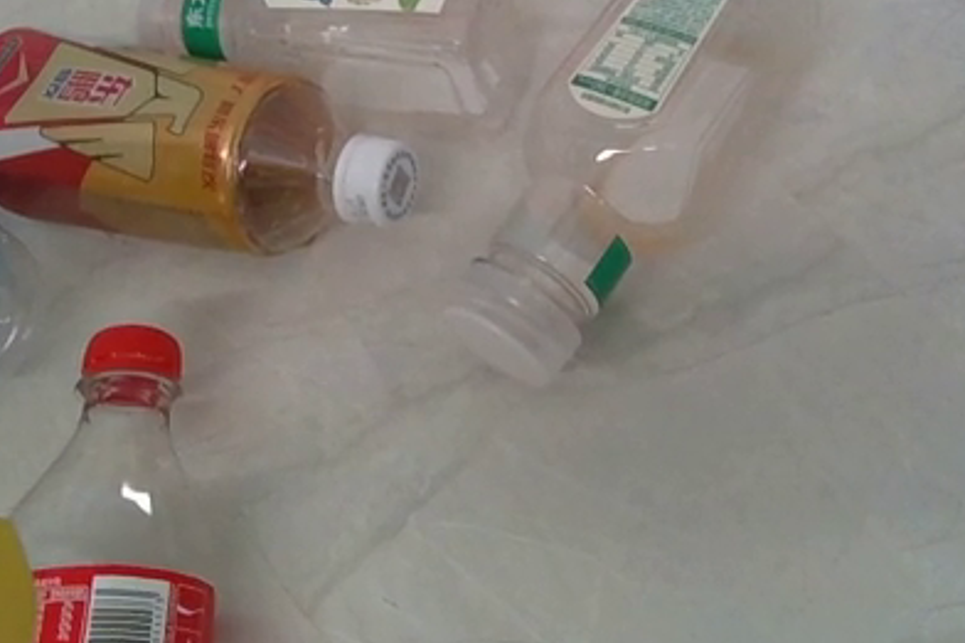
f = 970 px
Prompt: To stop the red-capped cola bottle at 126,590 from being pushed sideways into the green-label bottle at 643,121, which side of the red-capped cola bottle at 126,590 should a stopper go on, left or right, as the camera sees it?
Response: right

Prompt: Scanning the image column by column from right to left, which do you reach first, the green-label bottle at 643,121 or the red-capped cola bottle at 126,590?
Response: the green-label bottle

